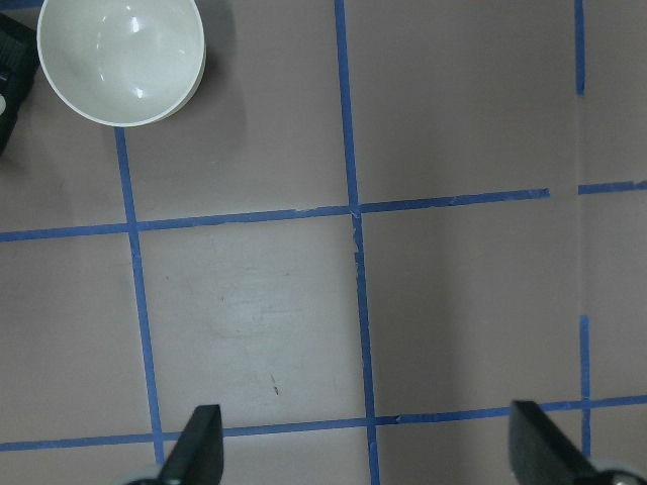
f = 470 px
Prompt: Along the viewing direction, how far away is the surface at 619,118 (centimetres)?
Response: 48.8

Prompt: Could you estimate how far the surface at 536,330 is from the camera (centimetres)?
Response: 51.5

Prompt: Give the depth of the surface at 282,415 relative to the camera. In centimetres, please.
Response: 52.7

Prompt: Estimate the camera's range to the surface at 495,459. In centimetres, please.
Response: 53.2

